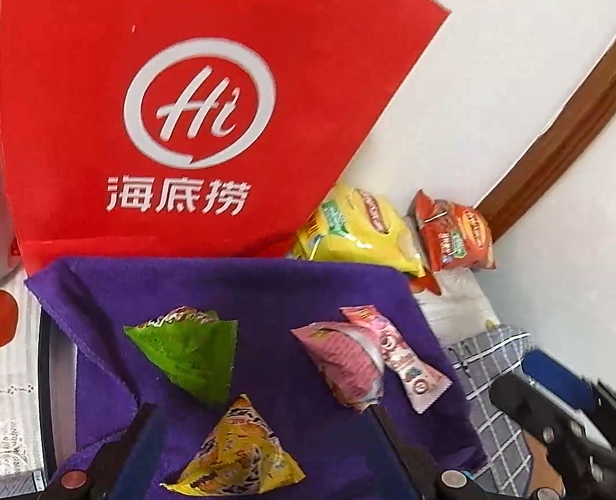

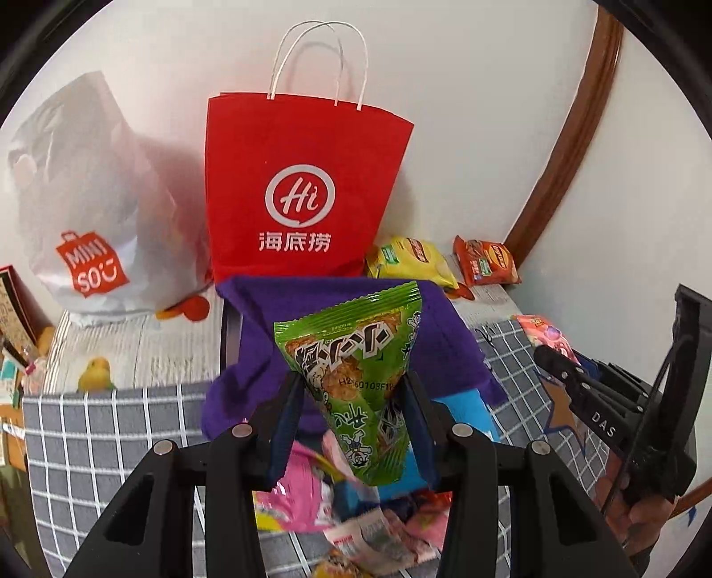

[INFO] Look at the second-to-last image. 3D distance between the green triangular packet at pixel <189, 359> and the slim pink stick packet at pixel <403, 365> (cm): 19
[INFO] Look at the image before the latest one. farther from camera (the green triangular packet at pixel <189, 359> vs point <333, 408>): point <333, 408>
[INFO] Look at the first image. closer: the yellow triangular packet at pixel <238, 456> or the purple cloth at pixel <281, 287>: yellow triangular packet
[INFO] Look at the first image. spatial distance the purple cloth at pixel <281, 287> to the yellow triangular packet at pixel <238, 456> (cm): 17
